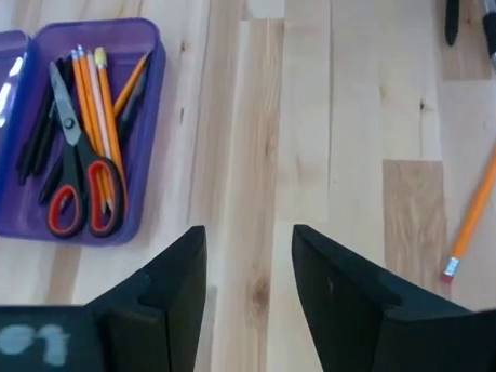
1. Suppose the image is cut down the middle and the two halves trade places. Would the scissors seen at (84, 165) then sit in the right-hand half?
Yes.
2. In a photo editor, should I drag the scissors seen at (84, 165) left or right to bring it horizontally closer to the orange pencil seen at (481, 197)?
Right.
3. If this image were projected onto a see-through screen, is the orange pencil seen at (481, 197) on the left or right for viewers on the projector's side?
Right.
